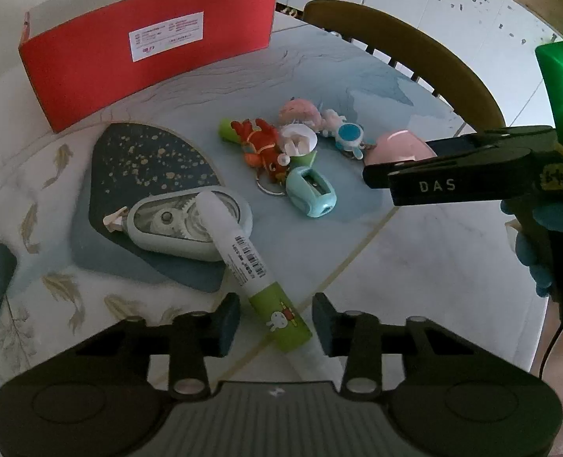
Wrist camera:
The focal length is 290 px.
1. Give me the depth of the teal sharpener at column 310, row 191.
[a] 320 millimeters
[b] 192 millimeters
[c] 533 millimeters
[b] 192 millimeters
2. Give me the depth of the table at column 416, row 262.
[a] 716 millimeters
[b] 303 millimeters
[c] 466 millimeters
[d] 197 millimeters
[d] 197 millimeters
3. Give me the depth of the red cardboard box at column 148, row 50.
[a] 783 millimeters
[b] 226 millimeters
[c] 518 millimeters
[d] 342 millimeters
[b] 226 millimeters
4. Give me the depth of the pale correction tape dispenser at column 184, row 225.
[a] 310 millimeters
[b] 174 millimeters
[b] 174 millimeters
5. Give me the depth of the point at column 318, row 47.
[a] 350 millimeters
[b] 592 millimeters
[a] 350 millimeters
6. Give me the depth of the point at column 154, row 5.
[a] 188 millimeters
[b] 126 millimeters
[a] 188 millimeters
